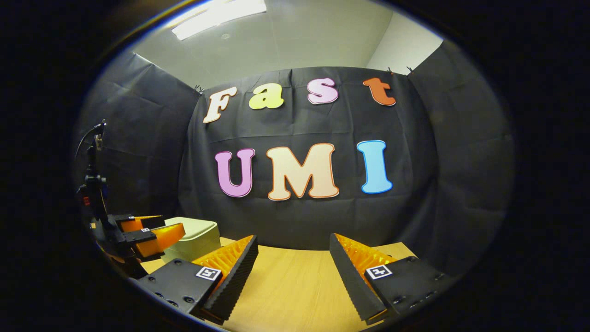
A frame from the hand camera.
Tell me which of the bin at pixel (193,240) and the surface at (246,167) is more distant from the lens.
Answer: The surface at (246,167).
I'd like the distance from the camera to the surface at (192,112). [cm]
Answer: 93.8 cm.
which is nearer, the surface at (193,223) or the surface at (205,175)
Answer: The surface at (193,223).
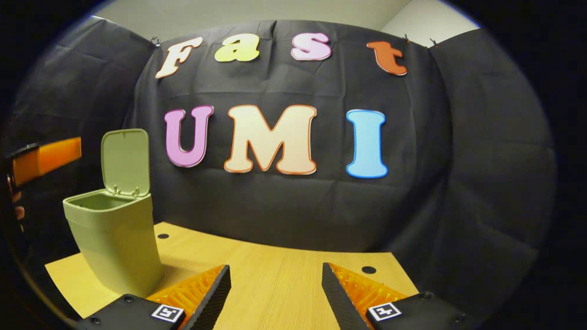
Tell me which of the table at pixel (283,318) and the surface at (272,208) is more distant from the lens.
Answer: The surface at (272,208).
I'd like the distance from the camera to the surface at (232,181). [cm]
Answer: 71.3 cm.
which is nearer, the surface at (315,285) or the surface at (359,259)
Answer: The surface at (315,285).
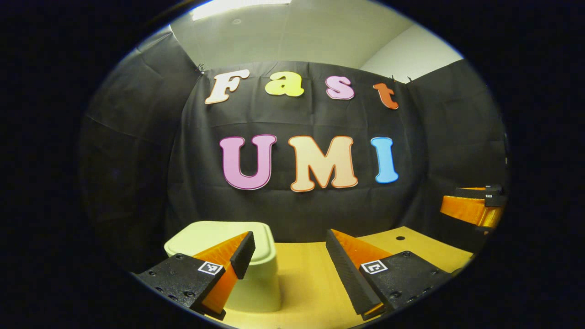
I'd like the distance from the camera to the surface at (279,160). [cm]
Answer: 70.9 cm.
